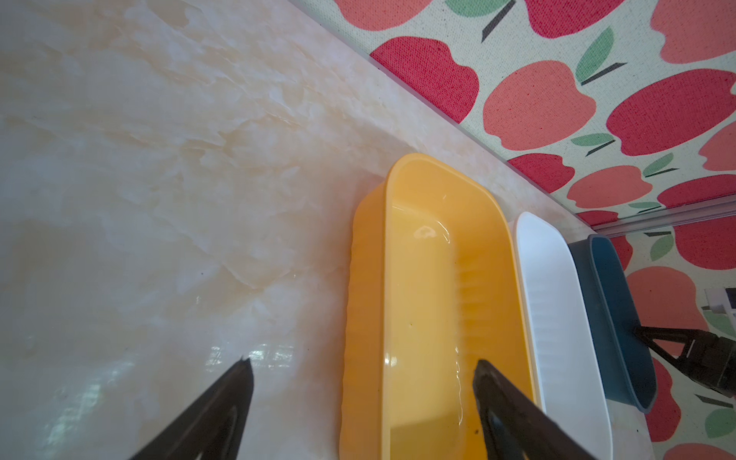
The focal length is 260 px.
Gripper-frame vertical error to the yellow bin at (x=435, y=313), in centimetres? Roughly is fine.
down: 10 centimeters
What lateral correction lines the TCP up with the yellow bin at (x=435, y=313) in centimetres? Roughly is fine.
right: 8 centimeters
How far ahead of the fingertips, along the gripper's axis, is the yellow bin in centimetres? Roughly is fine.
13 centimeters
